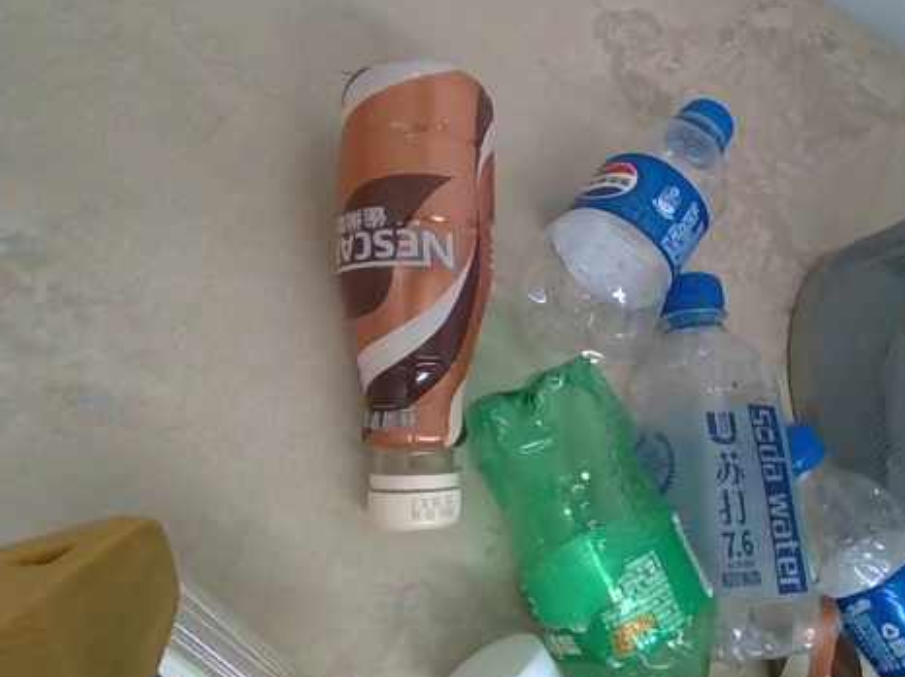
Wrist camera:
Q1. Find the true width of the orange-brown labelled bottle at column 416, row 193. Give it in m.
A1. 0.050

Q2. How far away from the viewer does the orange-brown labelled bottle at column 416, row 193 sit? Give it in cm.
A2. 25.9

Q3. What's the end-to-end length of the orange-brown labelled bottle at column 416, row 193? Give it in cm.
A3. 16.1

